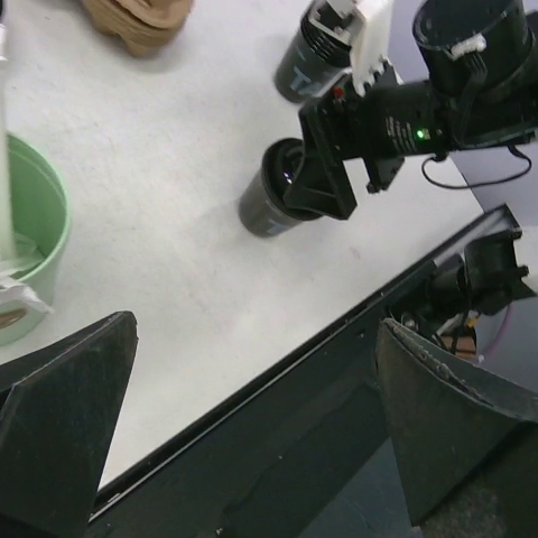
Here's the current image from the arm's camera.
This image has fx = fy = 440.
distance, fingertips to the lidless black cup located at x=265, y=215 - 0.316 m.
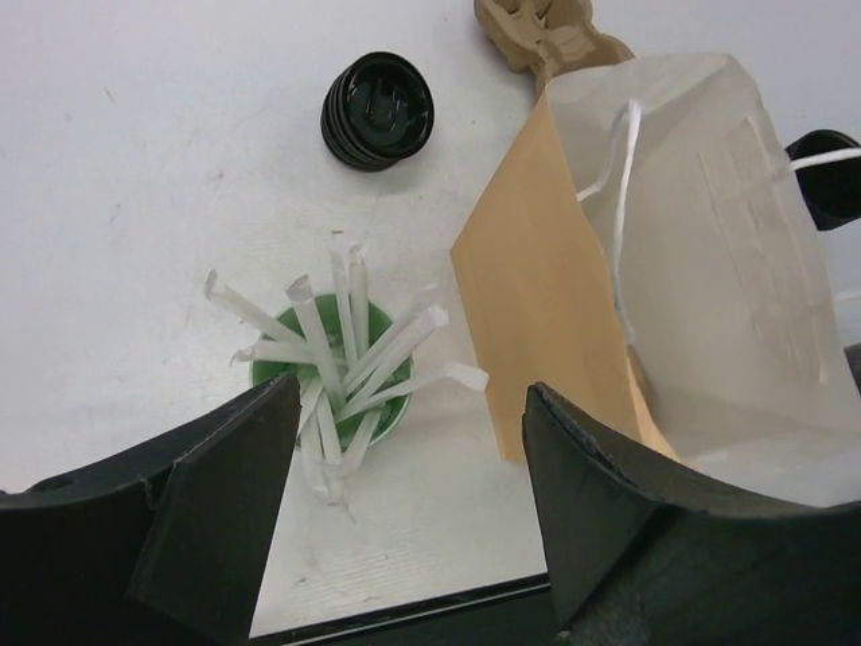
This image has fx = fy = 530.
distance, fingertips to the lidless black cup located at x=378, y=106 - 0.388 m.
